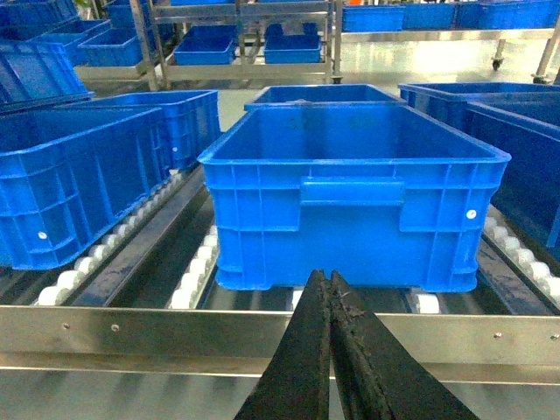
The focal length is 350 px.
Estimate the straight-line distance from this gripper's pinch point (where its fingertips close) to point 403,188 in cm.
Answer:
27.0

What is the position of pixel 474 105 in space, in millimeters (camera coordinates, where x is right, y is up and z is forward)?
(378, 225, 702)

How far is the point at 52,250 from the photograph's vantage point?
457 mm

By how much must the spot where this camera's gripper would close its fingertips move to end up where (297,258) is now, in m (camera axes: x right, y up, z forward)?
(0.002, -0.025, 0.301)

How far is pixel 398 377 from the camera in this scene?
61mm

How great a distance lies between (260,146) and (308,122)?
115 millimetres

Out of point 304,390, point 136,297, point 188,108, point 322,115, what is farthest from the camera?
point 188,108

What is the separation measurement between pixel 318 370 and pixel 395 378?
0.046ft

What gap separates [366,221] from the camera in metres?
0.375

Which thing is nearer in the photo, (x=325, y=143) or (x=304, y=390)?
(x=304, y=390)

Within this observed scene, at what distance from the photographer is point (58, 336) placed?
0.388 m

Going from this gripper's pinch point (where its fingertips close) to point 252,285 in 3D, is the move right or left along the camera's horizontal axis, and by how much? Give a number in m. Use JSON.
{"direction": "left", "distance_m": 0.051}

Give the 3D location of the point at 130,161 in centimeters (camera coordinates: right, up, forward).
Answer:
(-29.5, 10.5, 65.6)

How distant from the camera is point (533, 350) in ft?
1.206

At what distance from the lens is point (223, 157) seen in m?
0.431

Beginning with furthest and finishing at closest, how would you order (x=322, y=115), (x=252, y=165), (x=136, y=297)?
(x=322, y=115)
(x=136, y=297)
(x=252, y=165)

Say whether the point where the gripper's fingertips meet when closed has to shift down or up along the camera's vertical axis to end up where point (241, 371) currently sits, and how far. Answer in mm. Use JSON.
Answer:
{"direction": "down", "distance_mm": 149}

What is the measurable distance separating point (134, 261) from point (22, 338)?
143 mm

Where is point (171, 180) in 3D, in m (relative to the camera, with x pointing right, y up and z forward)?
(-0.275, 0.086, 0.825)

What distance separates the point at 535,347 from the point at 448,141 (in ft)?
0.893

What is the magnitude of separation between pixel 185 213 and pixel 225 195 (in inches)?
11.39

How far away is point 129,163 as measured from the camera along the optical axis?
0.648m

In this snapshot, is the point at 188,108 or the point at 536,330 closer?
the point at 536,330

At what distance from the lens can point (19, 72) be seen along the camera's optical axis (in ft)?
3.066

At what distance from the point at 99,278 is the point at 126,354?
0.098 m

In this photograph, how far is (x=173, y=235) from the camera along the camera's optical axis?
573 millimetres

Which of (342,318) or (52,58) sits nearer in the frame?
(342,318)
